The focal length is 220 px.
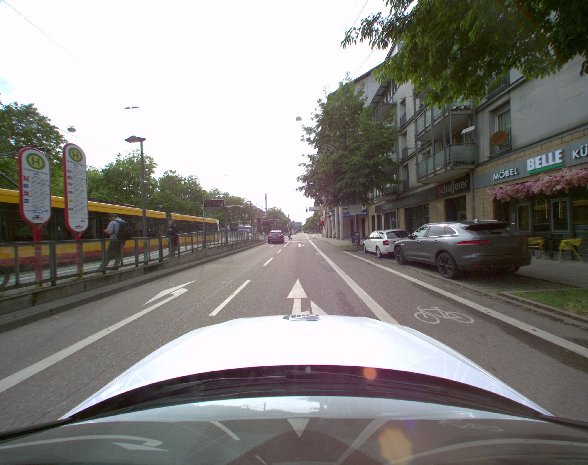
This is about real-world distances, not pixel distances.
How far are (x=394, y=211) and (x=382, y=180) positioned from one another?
508 centimetres

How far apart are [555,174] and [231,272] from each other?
11.8m

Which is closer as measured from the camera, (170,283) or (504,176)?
(170,283)

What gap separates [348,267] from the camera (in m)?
9.05

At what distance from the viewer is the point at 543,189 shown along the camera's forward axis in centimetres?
811

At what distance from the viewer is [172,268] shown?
8.58m

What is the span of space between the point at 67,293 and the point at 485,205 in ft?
50.9

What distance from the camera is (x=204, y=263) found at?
10.6m

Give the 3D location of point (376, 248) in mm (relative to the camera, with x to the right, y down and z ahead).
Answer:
(4310, 962, 12144)

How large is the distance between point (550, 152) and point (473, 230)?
211 inches

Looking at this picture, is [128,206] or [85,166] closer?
[85,166]

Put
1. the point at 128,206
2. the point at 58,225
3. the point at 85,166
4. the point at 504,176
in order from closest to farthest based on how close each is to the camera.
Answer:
the point at 85,166, the point at 504,176, the point at 58,225, the point at 128,206

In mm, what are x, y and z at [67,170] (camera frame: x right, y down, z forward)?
(-5522, -1436, 5267)

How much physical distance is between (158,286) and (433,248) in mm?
8418

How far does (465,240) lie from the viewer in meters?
5.85

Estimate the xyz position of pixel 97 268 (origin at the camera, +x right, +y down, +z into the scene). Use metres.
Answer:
(-5.64, 1.03, 6.18)

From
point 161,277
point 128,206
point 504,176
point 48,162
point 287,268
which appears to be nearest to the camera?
point 48,162

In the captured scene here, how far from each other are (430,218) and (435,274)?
32.4 ft

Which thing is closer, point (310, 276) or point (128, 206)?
point (310, 276)

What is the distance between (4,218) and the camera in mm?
8260

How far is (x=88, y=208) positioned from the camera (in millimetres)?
5817

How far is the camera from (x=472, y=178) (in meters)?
11.3

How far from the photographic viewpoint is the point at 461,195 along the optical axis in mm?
12788
